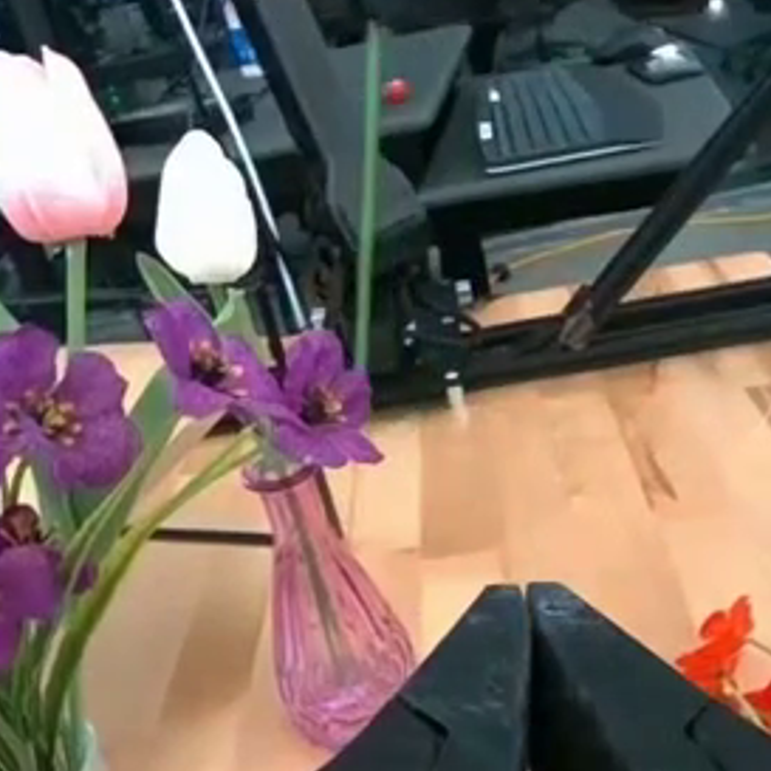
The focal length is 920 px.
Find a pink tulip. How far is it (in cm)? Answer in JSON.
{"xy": [49, 145], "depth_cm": 21.6}
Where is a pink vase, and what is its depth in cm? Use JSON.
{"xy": [343, 650], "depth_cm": 41.9}
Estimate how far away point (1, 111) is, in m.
0.216
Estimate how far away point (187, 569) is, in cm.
59.1
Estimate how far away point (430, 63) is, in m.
1.088
